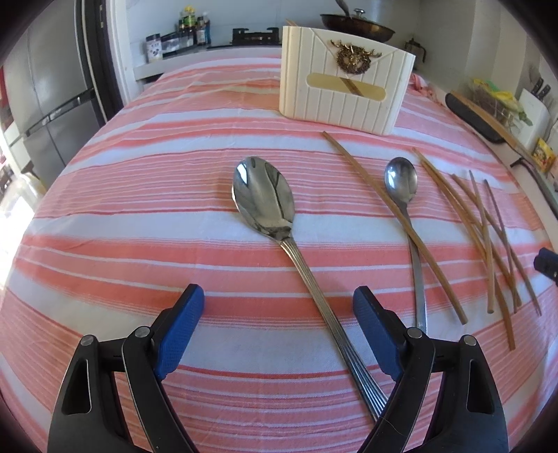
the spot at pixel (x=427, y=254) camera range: 13 centimetres.
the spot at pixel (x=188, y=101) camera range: 29 centimetres.
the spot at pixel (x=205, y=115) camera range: 25 centimetres.
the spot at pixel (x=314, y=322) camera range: 11 centimetres.
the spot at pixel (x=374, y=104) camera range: 21 centimetres.
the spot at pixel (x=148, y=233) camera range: 14 centimetres.
